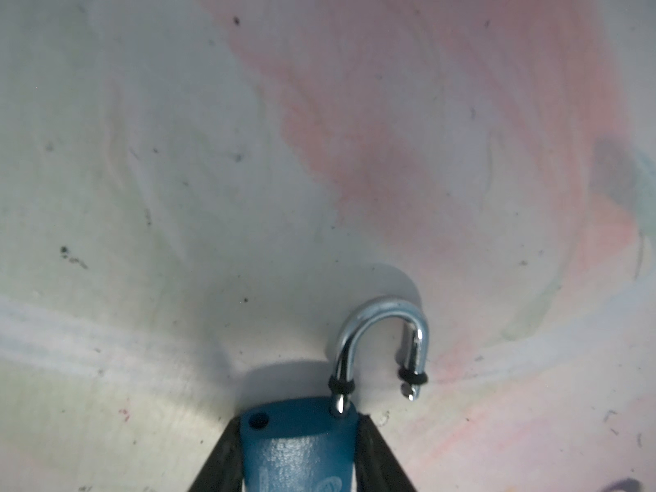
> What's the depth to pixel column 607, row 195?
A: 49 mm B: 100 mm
B
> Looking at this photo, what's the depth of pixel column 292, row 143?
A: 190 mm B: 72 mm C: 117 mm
B
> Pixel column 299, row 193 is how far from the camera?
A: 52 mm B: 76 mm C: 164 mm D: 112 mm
B
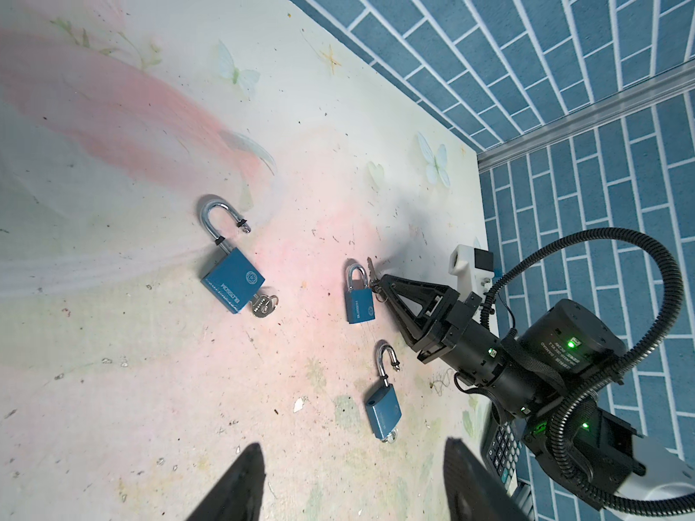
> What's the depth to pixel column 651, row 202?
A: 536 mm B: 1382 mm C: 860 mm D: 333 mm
A
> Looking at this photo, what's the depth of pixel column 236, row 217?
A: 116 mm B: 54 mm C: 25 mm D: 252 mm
D
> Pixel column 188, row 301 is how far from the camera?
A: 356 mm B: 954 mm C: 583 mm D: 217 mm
D
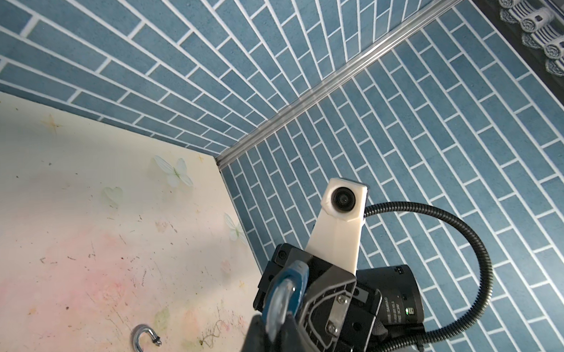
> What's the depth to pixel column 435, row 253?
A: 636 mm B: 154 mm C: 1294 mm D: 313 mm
A
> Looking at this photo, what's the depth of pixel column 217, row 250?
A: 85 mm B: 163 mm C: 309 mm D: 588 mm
D
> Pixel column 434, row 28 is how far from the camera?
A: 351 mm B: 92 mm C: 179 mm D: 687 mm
D
